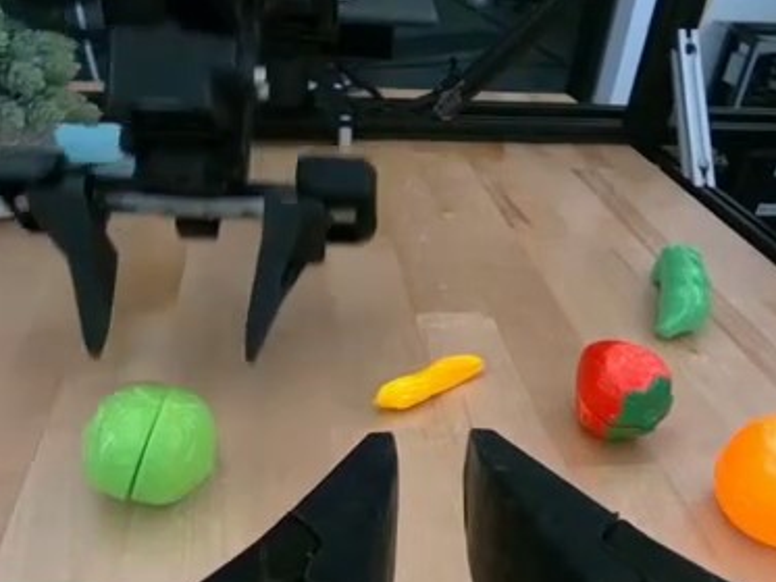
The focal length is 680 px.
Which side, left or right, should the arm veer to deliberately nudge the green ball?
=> Left
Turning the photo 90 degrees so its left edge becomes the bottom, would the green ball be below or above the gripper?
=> Below
